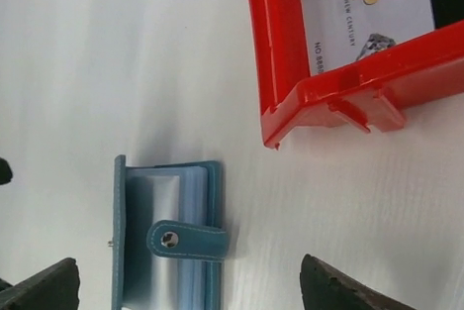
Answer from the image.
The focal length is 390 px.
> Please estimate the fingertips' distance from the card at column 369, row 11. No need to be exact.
14 centimetres
